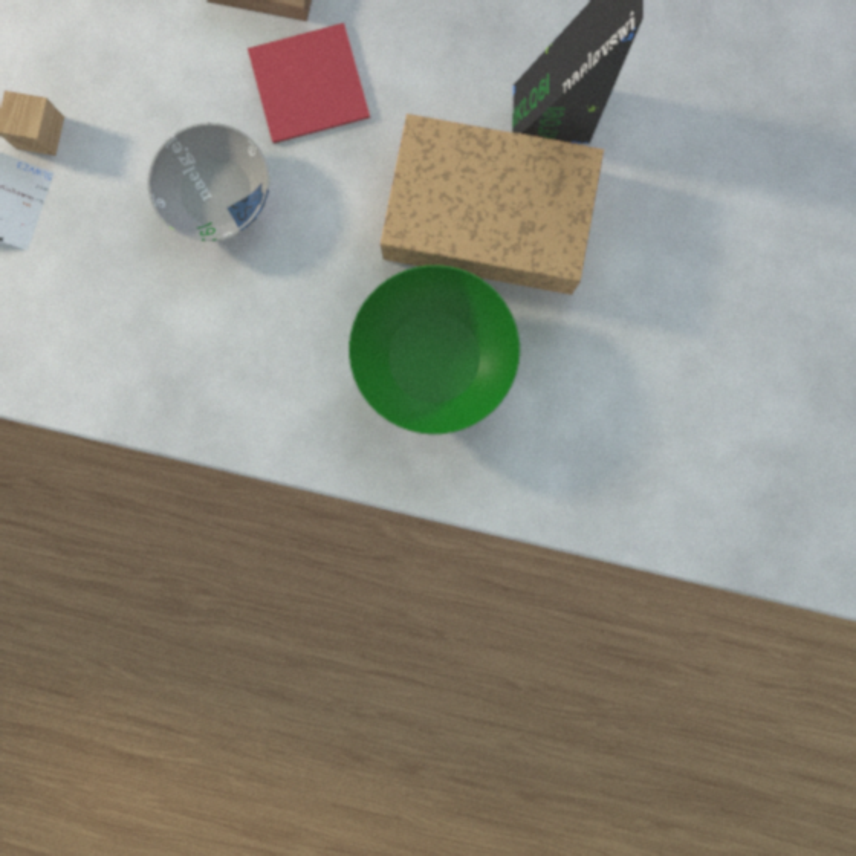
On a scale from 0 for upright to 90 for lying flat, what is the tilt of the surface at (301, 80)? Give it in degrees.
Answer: 90°
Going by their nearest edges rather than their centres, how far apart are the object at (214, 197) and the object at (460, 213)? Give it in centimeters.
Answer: 8 cm
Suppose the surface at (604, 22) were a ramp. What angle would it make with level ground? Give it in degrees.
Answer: 71°
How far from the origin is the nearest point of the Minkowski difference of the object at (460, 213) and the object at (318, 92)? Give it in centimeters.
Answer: 3 cm
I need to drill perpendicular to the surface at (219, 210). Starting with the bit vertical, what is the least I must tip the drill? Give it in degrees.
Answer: 0°
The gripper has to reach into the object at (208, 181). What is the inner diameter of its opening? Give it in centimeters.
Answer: 8 cm
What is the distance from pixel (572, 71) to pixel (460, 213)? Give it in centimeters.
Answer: 11 cm
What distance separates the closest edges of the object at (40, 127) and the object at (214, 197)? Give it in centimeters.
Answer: 8 cm
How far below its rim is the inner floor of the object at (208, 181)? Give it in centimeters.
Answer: 2 cm
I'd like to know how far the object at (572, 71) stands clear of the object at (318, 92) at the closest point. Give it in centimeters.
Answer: 10 cm
